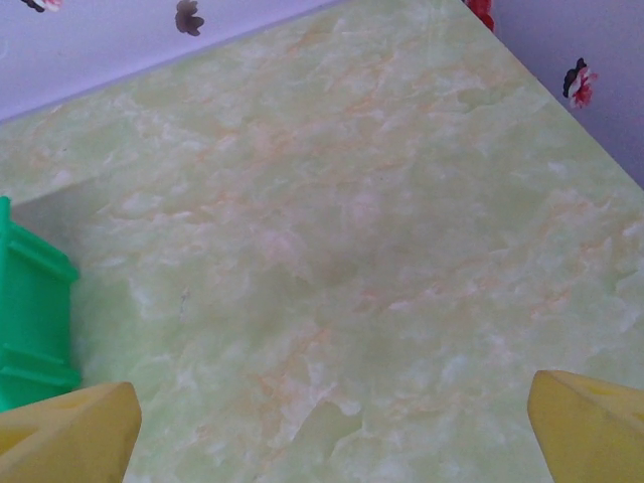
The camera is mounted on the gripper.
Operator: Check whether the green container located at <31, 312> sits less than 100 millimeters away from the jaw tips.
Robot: No
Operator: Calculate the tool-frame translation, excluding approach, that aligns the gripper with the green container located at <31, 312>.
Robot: 205 millimeters left, 85 millimeters down
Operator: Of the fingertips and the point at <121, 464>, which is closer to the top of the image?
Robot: The fingertips
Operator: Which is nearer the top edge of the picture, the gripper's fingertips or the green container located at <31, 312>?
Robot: The green container located at <31, 312>
